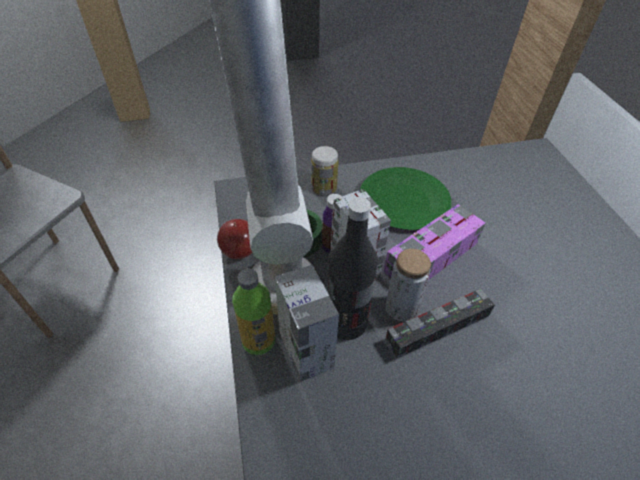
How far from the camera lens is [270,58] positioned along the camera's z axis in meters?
0.510

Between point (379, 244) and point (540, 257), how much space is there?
38.1 cm

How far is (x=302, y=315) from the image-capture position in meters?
0.648

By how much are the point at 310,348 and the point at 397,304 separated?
19.7 cm

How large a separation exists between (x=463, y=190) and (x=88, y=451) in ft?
4.908

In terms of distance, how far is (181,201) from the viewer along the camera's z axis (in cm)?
239.1

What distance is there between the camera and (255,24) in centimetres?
47.5

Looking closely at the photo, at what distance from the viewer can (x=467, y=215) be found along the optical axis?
941 mm

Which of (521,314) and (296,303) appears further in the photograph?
(521,314)

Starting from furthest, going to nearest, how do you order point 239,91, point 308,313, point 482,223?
1. point 482,223
2. point 308,313
3. point 239,91

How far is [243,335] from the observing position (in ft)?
2.480

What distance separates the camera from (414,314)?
0.831m

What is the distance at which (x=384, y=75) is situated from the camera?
3.309m

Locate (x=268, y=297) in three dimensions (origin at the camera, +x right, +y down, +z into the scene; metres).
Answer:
(-0.081, 0.090, 0.712)

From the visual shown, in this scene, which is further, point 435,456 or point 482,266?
point 482,266

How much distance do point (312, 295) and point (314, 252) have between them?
0.284m

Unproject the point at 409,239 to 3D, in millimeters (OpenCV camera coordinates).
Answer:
(177, -1, 893)
